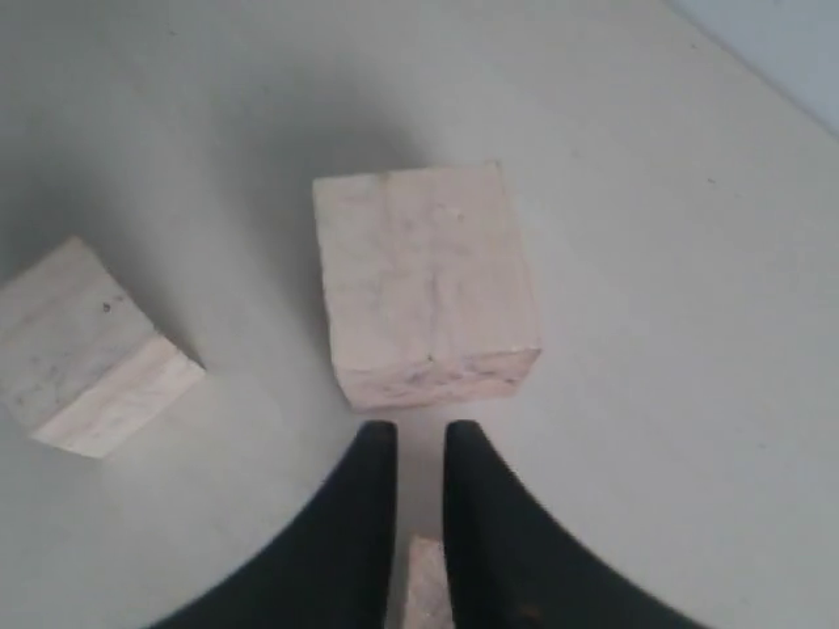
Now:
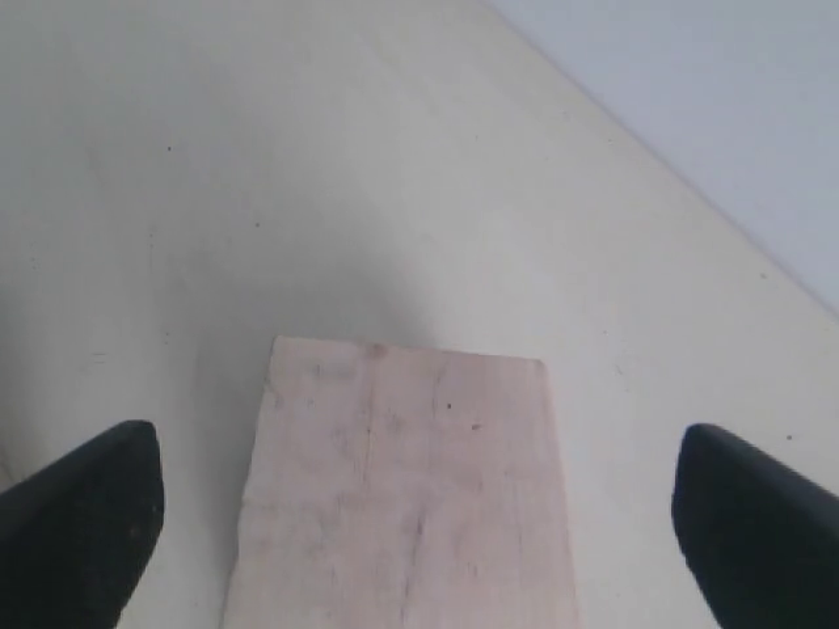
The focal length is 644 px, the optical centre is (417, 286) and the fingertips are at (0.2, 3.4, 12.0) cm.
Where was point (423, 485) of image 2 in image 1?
[432, 259]
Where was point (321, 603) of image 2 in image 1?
[385, 333]
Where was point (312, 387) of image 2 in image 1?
[347, 210]
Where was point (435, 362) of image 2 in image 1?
[426, 178]
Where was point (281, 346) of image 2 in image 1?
[318, 187]
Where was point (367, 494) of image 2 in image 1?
[398, 270]
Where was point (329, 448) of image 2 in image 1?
[367, 246]
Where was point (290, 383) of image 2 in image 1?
[331, 210]
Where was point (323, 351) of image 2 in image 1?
[348, 186]
